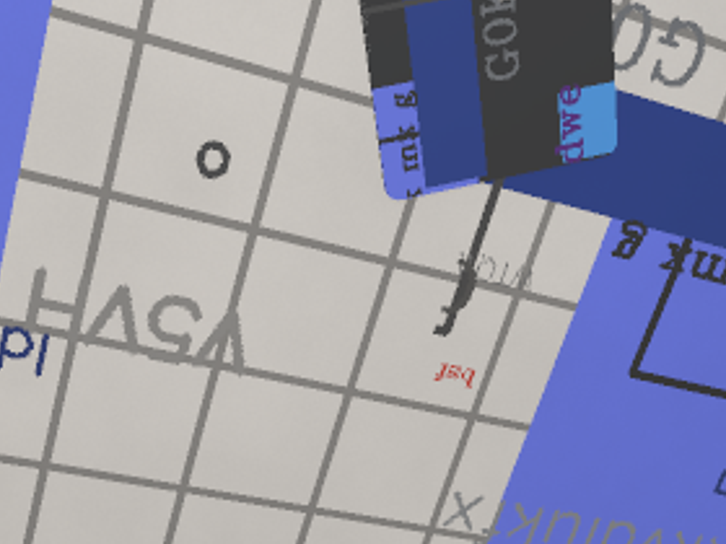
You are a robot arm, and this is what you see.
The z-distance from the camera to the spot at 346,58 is 23 cm.
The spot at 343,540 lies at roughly 26 cm from the camera.
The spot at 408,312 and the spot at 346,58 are 6 cm apart.
